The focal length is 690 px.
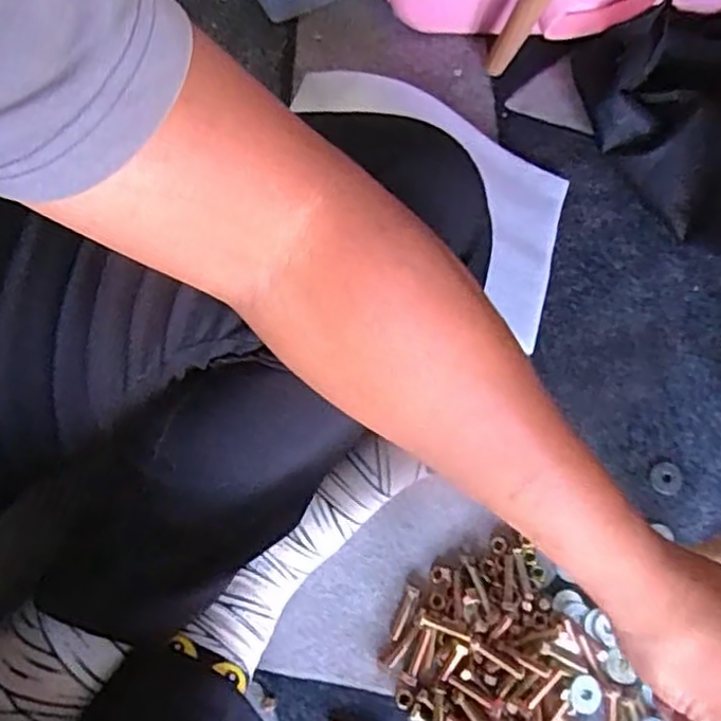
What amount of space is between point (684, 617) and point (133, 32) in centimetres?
33.8

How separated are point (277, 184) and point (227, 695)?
1.026 ft

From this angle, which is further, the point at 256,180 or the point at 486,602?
the point at 486,602

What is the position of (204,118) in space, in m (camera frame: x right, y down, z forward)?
(-0.054, -0.084, 0.235)

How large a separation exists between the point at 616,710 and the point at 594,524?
256mm

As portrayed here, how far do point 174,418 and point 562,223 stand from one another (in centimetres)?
40.2

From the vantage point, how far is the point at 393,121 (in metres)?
0.382

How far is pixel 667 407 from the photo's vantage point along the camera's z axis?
0.584 metres

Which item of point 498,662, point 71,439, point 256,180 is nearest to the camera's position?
point 256,180

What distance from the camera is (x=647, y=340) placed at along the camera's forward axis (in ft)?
1.970

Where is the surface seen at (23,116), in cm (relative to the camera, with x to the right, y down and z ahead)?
(-10.1, -7.3, 20.3)

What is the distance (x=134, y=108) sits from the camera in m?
0.217

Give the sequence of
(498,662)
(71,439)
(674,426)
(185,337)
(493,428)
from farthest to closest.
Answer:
(674,426), (498,662), (71,439), (185,337), (493,428)

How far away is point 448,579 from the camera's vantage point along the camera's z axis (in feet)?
1.739

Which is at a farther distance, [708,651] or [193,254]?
[708,651]

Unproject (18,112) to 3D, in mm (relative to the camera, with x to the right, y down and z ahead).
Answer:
(-102, -74, 201)

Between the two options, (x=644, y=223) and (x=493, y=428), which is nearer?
(x=493, y=428)

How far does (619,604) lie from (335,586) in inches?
9.62

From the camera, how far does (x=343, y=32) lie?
668 mm

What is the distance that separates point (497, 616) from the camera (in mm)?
515

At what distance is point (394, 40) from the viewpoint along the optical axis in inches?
26.12

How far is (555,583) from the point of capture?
0.542 m

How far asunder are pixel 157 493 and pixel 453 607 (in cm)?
24.4
